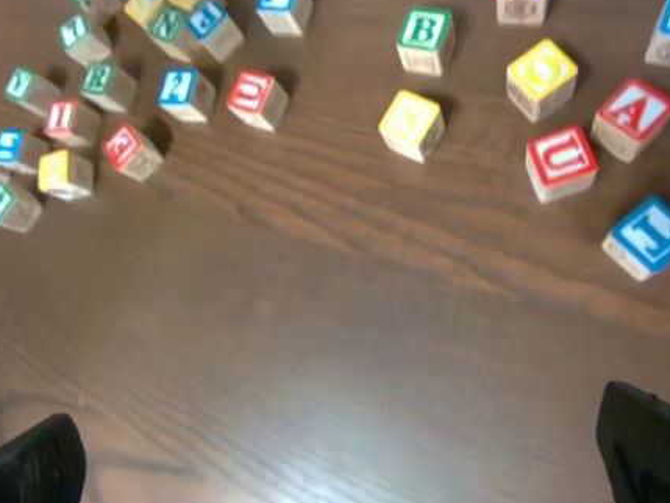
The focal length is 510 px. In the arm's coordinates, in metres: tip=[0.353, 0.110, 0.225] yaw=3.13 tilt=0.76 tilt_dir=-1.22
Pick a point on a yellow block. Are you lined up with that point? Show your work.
Yellow block: at (541, 69)
Going straight down, the gripper lands at: (447, 411)
Gap right in the image ≈ 0.071 m
Gap up in the image ≈ 0.196 m
Image right, in the arm's axes = (cos(yaw), sin(yaw)) = (cos(3.13), sin(3.13)) = (-1.000, 0.012)
Image up, in the arm's axes = (-sin(yaw), cos(yaw)) = (-0.012, -1.000)
Move = gap right × image right + gap up × image up = 0.071 × (-1.000, 0.012) + 0.196 × (-0.012, -1.000) = (-0.073, -0.195) m
Target = tip + move = (0.353, 0.110) + (-0.073, -0.195) = (0.280, -0.085) m
Distance to move = √((-0.073)² + (-0.195)²) = 0.208 m
Lined up (within 0.02 m)? 0.208 ≥ 0.02, so no
